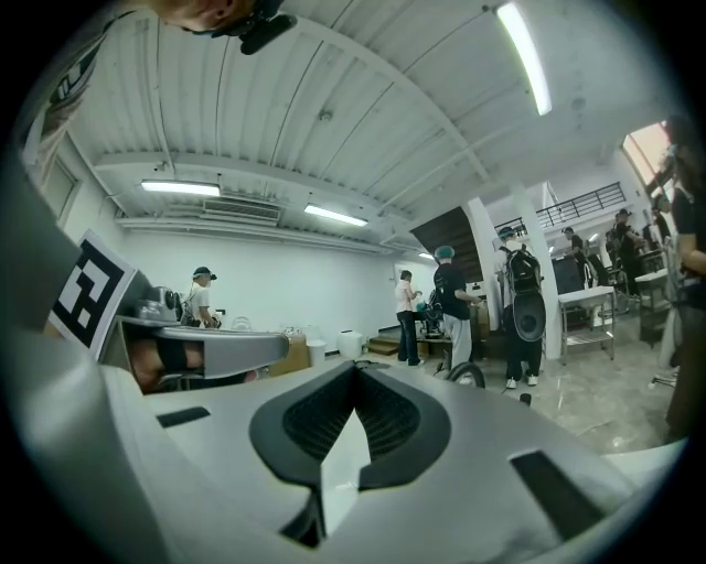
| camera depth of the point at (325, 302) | 372 cm |
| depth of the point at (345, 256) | 427 cm |
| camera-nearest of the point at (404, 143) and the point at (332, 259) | the point at (404, 143) |
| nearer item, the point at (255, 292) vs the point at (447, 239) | the point at (255, 292) |
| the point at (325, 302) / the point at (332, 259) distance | 107 cm |
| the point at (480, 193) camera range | 223 cm |
